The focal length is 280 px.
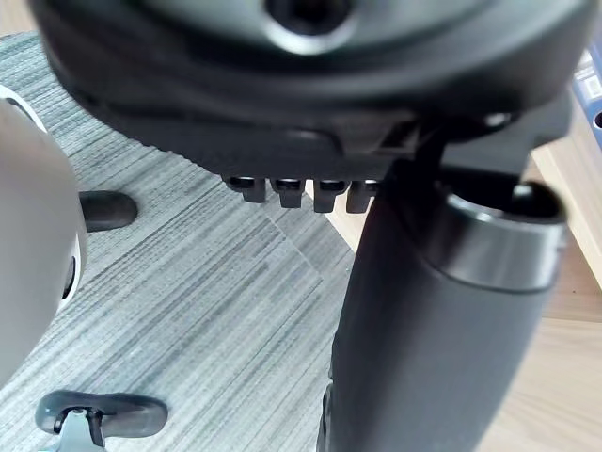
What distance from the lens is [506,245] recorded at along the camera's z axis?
0.137 ft

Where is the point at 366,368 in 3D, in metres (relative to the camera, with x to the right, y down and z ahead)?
(0.011, 0.027, 0.059)

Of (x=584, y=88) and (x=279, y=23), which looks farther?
(x=584, y=88)

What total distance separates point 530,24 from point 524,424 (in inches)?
20.43

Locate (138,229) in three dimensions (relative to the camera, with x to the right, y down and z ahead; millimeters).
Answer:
(-324, -21, 519)

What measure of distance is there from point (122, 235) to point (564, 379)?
73.2 cm

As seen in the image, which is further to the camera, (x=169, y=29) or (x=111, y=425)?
(x=111, y=425)

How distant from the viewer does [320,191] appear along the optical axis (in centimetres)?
10.5

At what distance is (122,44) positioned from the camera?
0.044 metres

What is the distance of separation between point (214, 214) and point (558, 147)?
55.1 cm

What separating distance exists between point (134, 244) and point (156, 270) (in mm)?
62

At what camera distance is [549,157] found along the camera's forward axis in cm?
30.0

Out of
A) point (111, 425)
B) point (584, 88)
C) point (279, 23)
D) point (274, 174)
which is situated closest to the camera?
point (279, 23)

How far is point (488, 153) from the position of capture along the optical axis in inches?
1.90

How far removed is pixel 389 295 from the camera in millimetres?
53

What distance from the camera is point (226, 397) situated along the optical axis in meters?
0.554

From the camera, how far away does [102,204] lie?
48.5 centimetres

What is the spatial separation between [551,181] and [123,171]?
2.146ft

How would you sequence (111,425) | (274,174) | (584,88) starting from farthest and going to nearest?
(111,425), (584,88), (274,174)

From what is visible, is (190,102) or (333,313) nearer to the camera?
(190,102)

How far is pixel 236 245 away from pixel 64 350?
0.331m

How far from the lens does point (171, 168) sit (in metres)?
0.554

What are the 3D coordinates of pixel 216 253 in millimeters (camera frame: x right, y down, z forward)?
(-198, 27, 575)
